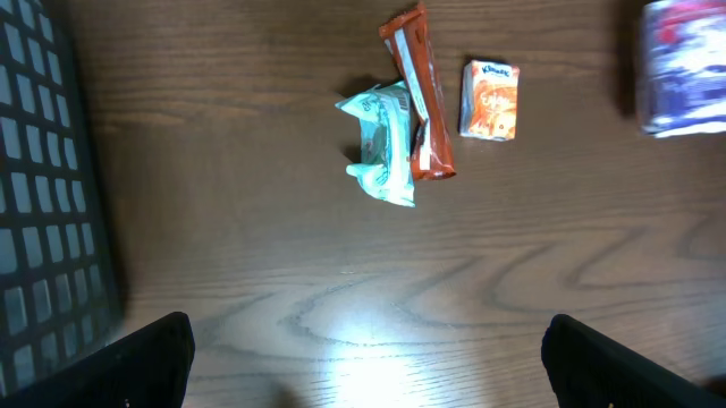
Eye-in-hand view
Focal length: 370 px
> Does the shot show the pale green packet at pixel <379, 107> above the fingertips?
yes
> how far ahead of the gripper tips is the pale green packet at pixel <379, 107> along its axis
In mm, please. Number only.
270
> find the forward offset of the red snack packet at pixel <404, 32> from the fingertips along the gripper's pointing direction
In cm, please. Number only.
33.2
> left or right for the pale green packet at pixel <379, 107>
right
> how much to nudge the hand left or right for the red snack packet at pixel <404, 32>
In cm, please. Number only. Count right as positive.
+3.7
